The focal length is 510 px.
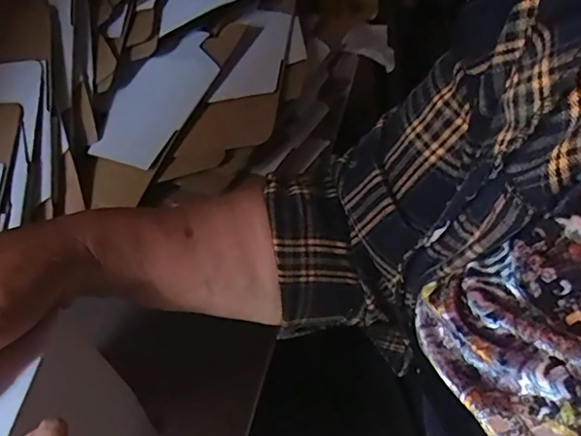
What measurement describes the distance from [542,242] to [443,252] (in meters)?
0.049

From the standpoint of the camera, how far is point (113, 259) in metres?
0.261

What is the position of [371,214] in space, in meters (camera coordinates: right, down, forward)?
(0.045, -0.002, 0.287)

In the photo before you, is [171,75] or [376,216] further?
[171,75]

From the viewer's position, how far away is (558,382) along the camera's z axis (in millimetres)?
190

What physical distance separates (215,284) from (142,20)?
35.7 centimetres

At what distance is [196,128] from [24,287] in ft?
0.887

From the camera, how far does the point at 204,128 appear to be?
0.469 m

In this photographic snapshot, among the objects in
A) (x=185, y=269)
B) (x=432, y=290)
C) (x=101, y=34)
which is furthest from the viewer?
(x=101, y=34)

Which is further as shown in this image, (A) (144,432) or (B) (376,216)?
(A) (144,432)

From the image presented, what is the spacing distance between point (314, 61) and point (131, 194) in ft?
0.769

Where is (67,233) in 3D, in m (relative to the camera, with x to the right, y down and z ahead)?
(-0.110, 0.008, 0.250)

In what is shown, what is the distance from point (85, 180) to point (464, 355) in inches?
14.54

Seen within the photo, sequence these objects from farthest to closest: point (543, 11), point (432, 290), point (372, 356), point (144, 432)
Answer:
point (372, 356)
point (144, 432)
point (432, 290)
point (543, 11)

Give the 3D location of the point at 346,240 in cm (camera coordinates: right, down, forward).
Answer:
(3.4, 1.4, 31.0)

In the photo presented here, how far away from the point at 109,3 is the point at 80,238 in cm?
37.4

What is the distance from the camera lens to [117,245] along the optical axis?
0.859 ft

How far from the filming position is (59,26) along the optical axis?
1.608ft

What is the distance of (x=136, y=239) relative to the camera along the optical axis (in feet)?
0.879

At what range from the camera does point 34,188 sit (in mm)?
439

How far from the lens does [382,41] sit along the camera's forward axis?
2.483ft

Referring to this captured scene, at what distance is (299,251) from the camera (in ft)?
0.992

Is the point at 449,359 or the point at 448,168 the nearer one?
the point at 449,359
